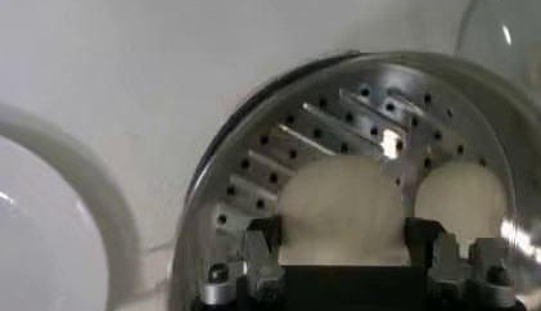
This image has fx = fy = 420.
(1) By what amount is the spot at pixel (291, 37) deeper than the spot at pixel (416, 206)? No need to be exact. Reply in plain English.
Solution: Around 11 centimetres deeper.
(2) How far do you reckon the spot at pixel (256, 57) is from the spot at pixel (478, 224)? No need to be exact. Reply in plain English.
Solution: About 27 centimetres.
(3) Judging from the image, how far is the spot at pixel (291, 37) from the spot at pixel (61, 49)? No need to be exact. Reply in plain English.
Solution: 23 centimetres
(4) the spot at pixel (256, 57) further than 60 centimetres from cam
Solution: nope
